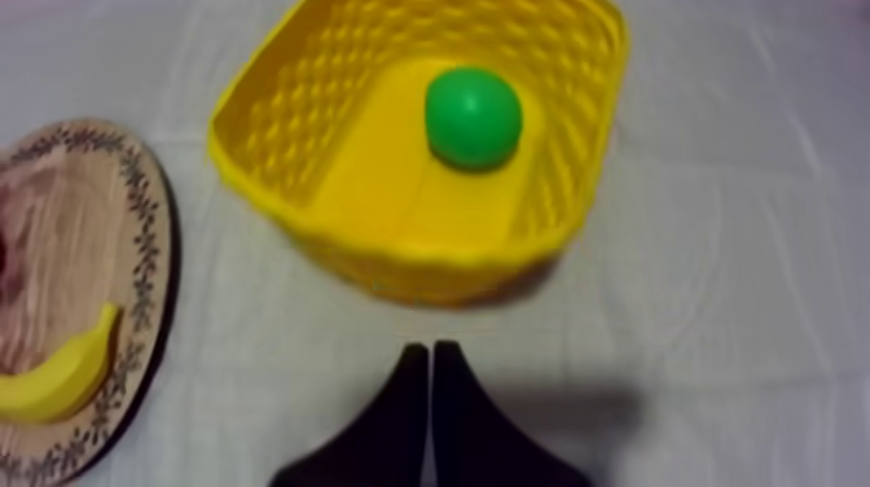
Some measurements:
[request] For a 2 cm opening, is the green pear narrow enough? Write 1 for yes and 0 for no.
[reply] 0
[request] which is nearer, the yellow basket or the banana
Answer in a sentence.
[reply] Of the two, the yellow basket and the banana, the one nearest the camera is the yellow basket.
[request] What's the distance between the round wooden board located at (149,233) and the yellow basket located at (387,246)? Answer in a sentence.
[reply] The direct distance between the round wooden board and the yellow basket works out to 20.1 cm.
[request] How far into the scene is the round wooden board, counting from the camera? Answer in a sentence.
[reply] Measured from the camera, the round wooden board is 28.8 cm away.
